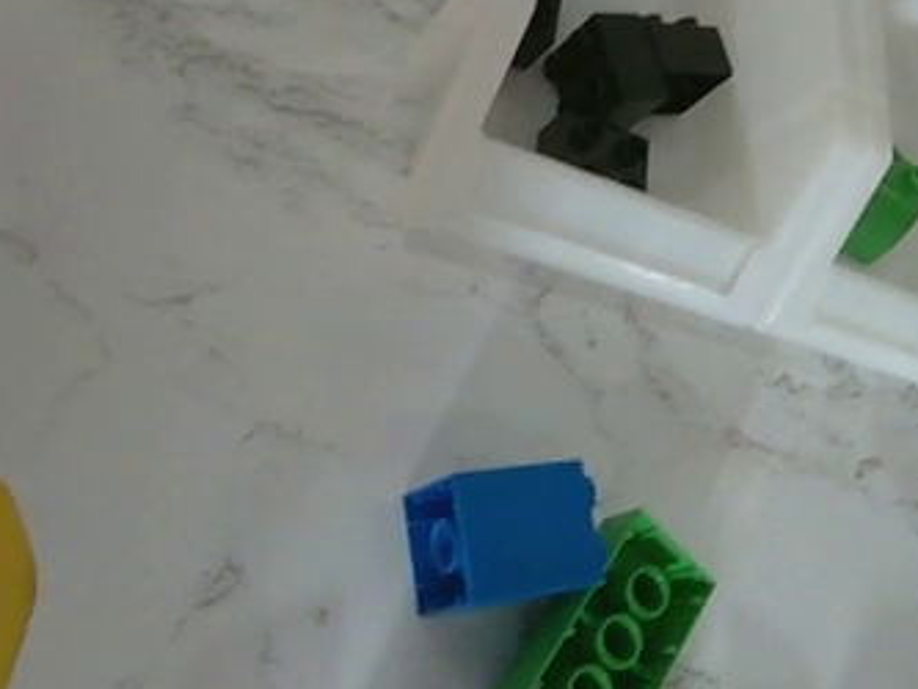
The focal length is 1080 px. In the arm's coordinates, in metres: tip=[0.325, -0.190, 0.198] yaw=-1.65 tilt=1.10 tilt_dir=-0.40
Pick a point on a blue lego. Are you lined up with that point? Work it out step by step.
Blue lego: at (497, 538)
Spot straight below the gripper: (122, 672)
Gap right in the picture ≈ 0.075 m
Gap up in the picture ≈ 0.032 m
Picture right, in the arm's axes = (cos(yaw), sin(yaw)) = (cos(-1.65), sin(-1.65)) = (-0.079, -0.997)
Picture up, in the arm's axes = (-sin(yaw), cos(yaw)) = (0.997, -0.079)
Move = gap right * picture right + gap up * picture up = 0.075 * (-0.079, -0.997) + 0.032 * (0.997, -0.079) = (0.026, -0.077) m
New position = tip + move = (0.325, -0.190) + (0.026, -0.077) = (0.351, -0.267) m
Length of the move = sqrt(0.026^2 + (-0.077)^2) = 0.081 m
Lined up (within 0.02 m)? 0.081 >= 0.02, so no
